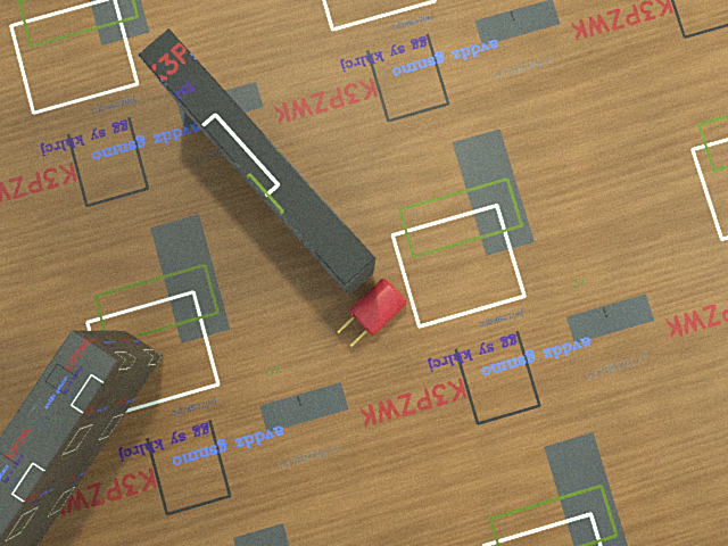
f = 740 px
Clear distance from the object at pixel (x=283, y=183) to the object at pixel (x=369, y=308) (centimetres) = 0.7 cm
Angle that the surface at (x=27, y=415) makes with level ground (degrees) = 0°
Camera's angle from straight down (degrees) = 5°
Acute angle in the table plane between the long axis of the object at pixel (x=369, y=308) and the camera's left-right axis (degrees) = 44°
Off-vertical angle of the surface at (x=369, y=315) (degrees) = 90°
